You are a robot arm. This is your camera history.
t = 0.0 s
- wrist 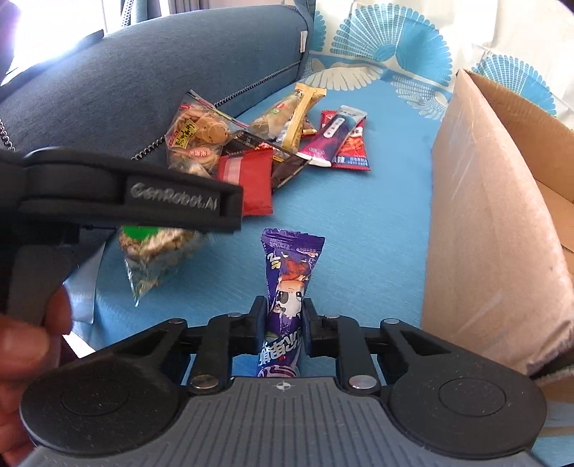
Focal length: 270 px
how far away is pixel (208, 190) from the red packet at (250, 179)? 14.8 cm
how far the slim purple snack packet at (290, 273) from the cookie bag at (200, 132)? 20.3 cm
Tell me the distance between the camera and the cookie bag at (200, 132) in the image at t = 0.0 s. 25.4 cm
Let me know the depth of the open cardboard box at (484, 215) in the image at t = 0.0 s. 11.5 cm
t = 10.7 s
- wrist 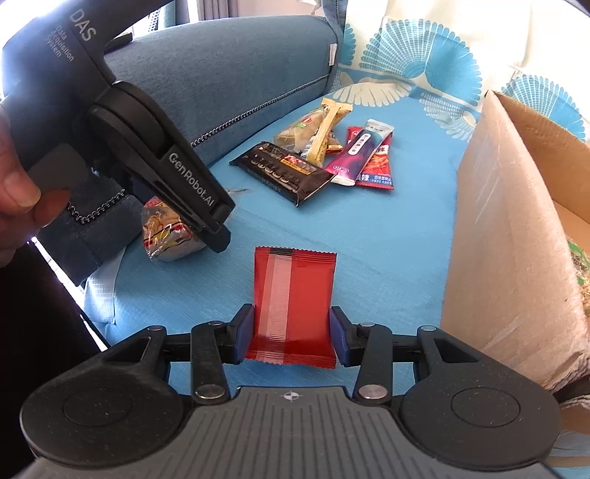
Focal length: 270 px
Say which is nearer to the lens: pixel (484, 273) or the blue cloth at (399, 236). Pixel (484, 273)
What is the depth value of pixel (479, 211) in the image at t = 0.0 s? 12.4 cm
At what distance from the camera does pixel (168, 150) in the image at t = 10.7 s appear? 10.0 cm
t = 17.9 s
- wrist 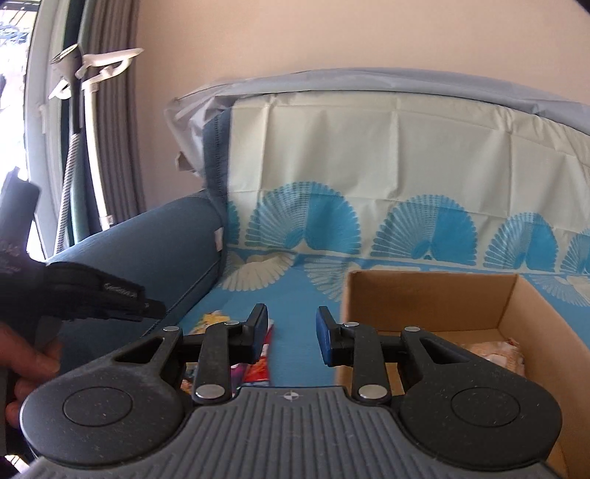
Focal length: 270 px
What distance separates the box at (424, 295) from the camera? 35.1 cm
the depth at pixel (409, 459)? 3.5 cm
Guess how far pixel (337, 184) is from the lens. 60.7 cm
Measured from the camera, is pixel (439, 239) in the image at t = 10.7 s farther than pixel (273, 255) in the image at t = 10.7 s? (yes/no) Yes
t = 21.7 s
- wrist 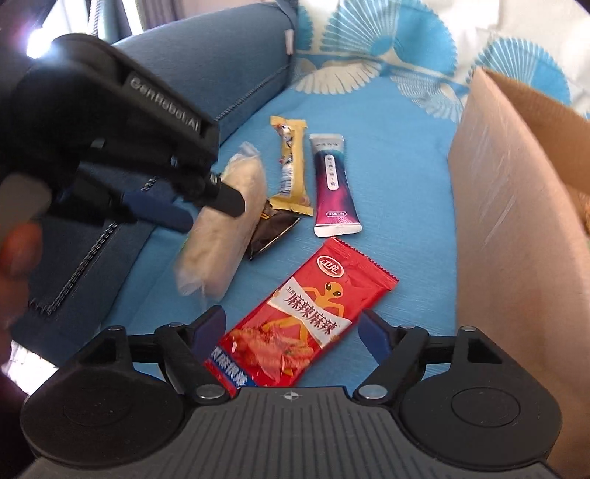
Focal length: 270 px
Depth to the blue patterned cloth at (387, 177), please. 27.0 cm
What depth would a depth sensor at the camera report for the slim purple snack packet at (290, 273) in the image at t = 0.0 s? 12.5 cm
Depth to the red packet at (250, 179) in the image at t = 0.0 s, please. 23.5 cm
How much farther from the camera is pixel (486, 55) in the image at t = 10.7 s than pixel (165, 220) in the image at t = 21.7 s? 17.8 cm
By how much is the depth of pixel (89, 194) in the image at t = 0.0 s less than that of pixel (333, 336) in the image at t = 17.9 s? 3.6 cm
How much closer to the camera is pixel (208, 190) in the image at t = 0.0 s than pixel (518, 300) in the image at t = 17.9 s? 21.2 cm
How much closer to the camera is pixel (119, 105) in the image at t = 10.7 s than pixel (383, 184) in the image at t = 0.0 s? 19.4 cm
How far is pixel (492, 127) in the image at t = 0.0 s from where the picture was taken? 11.7 cm
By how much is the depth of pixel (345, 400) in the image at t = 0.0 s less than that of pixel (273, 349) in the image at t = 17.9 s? 35.0 cm
